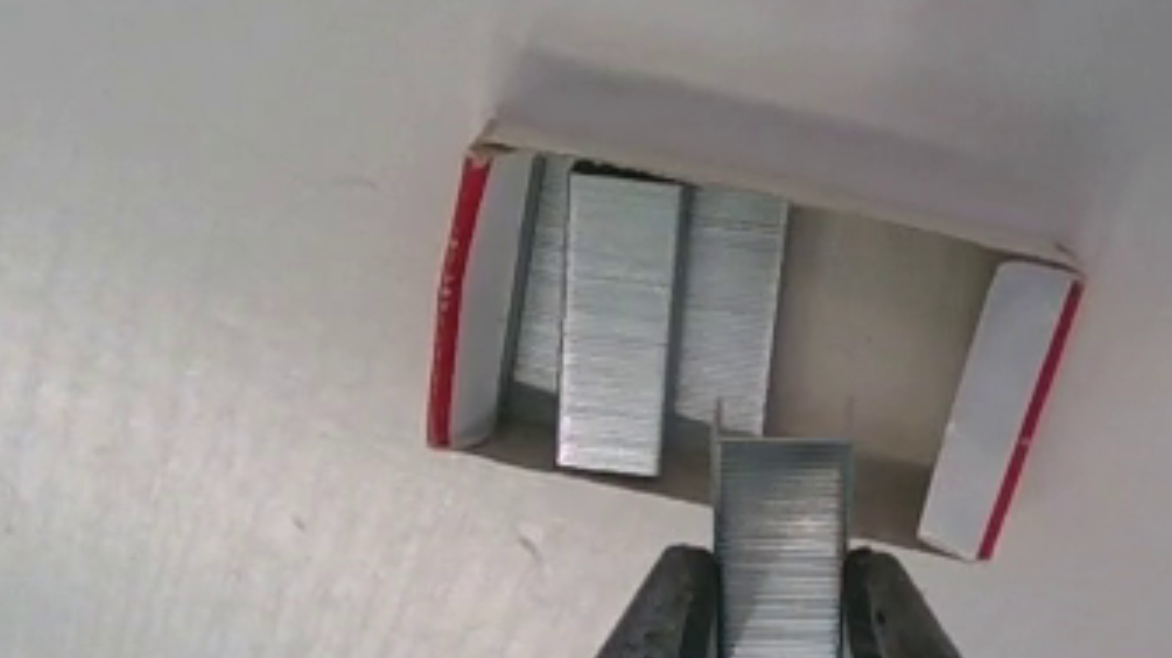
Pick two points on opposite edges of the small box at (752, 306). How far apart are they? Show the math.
Real size ≈ 6.8 cm
Endpoints: (450, 243), (1053, 370)
Apparent size = √((1053 - 450)² + (370 - 243)²) = 616 px
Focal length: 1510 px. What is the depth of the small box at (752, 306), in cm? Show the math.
Depth = focal length · real size / apparent size = 1510 · 6.8 / 616 = 16.7 cm
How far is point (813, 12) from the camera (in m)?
0.161
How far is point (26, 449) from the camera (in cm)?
18.6
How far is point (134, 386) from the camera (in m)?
0.182
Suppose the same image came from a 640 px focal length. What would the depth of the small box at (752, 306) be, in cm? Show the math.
Depth = focal length · real size / apparent size = 640 · 6.8 / 616 = 7.1 cm
